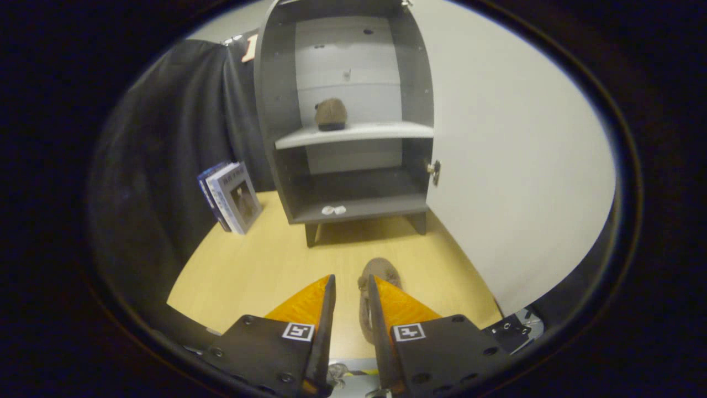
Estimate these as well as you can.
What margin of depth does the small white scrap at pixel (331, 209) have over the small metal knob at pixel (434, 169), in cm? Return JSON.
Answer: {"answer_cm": 9.8}
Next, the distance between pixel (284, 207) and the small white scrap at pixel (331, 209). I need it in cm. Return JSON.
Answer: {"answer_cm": 11.6}
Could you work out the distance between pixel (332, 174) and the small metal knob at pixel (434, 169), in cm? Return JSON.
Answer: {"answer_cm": 38.8}
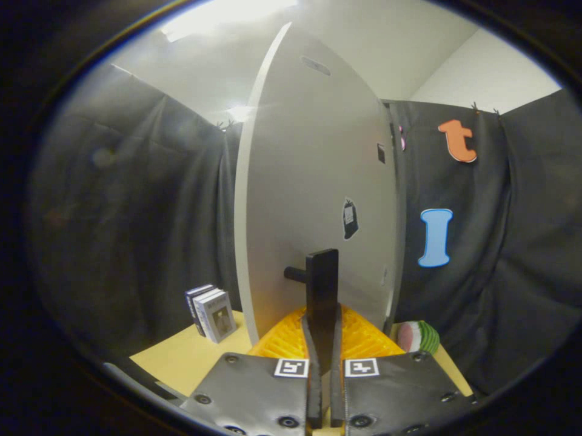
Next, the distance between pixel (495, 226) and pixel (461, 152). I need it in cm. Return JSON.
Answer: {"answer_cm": 44.1}
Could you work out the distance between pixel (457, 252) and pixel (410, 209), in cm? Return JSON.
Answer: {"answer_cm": 32.7}
